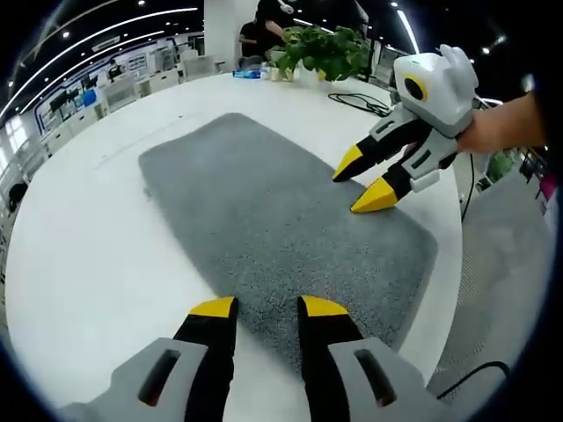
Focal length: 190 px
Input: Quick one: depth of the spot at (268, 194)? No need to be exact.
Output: 0.18 m
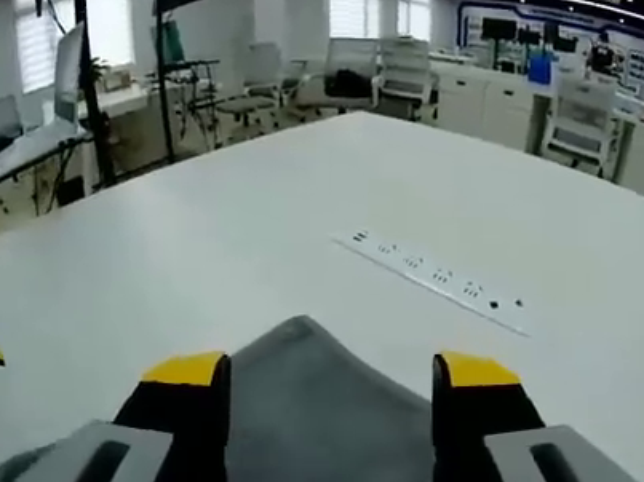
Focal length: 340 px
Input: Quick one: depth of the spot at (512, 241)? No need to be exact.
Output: 0.44 m
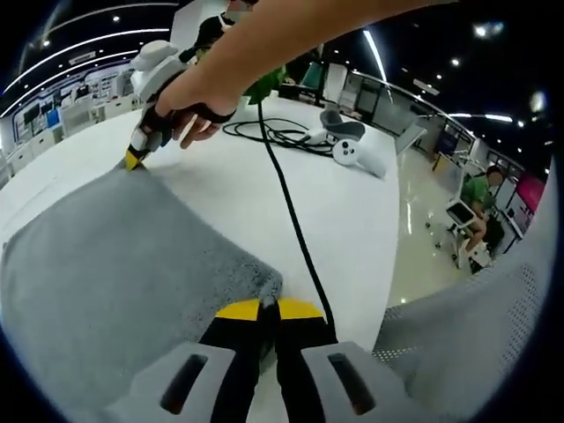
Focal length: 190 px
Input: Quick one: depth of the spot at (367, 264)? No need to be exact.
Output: 0.19 m
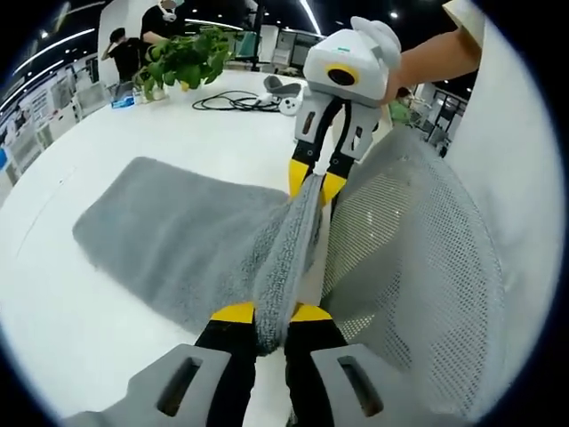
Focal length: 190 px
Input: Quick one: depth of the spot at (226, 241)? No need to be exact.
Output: 0.20 m
